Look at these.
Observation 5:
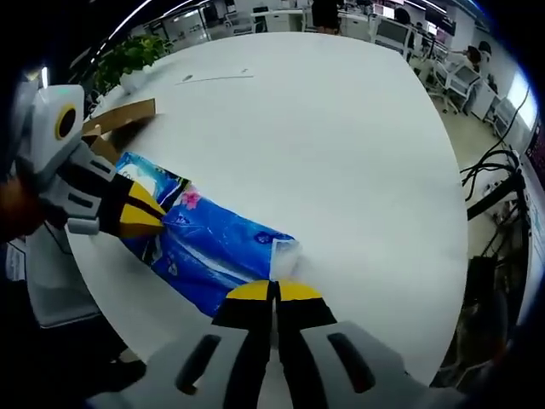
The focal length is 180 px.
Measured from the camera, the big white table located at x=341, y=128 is 23.0 cm away.
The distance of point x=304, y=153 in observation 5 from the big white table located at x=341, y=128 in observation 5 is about 7.5 cm.
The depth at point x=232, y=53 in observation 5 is 47.8 cm.
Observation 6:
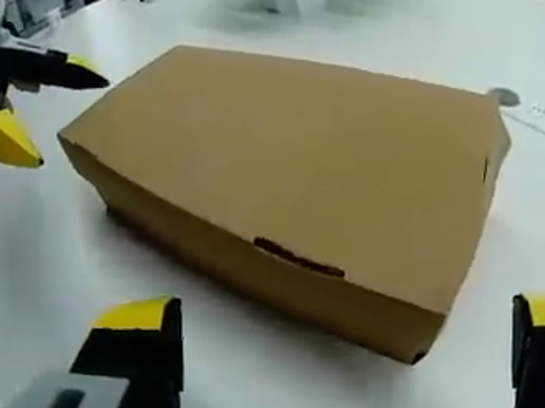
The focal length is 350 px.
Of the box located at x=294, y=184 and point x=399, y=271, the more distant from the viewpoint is the box located at x=294, y=184.
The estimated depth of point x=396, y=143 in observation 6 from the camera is 16.8 cm.
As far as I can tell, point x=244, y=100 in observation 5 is 29.1 cm from the camera.
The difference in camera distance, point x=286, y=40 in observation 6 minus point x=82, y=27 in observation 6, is -43.3 cm.
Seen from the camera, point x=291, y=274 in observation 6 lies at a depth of 14.8 cm.
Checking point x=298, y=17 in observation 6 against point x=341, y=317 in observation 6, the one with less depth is point x=341, y=317 in observation 6.
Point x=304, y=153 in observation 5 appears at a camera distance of 21.6 cm.
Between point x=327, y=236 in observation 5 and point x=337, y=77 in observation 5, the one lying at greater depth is point x=337, y=77 in observation 5.
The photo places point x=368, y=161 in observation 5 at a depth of 20.0 cm.
